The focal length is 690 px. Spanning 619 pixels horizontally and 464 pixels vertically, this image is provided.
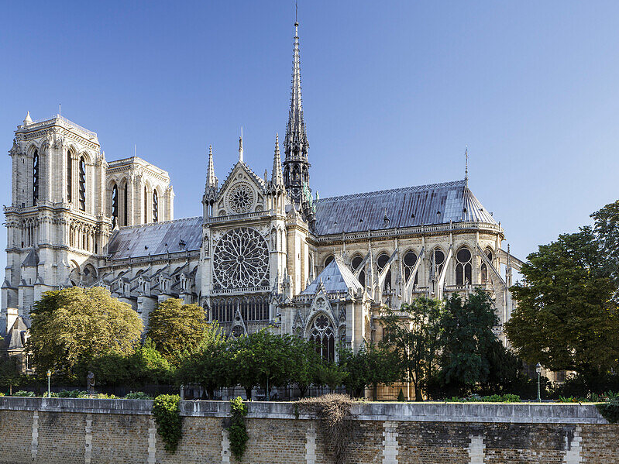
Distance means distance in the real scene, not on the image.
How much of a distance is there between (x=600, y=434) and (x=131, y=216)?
6555 centimetres

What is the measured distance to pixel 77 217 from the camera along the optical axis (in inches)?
2813

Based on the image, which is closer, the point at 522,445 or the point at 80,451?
the point at 522,445

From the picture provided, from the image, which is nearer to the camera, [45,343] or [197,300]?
[45,343]

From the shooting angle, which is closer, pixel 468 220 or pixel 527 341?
pixel 527 341

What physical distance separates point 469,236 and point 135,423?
32.7 m

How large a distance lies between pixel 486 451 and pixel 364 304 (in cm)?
1838

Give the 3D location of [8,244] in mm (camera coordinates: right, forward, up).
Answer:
(-30445, 71873, -1292)

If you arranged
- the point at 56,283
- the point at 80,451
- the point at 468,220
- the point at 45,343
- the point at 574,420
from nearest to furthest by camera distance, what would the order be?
1. the point at 574,420
2. the point at 80,451
3. the point at 45,343
4. the point at 468,220
5. the point at 56,283

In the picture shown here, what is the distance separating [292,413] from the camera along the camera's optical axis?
2648 centimetres

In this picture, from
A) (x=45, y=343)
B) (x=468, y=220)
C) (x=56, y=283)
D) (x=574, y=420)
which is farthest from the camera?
(x=56, y=283)

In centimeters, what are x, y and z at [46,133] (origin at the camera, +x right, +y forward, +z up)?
(-2673, 7254, 1001)

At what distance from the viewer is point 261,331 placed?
1437 inches

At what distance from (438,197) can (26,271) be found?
4005 cm

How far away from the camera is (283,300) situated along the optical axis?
44.8 meters

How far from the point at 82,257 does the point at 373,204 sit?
30.3m

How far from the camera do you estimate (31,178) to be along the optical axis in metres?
73.4

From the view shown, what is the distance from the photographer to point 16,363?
5235cm

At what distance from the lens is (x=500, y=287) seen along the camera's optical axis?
1961 inches

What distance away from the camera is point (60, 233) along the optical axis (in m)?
69.7

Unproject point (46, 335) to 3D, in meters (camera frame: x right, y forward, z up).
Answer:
(-16.02, 43.09, -6.32)

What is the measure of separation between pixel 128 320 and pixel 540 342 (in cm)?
2688

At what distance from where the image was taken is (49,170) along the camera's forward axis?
7132 cm
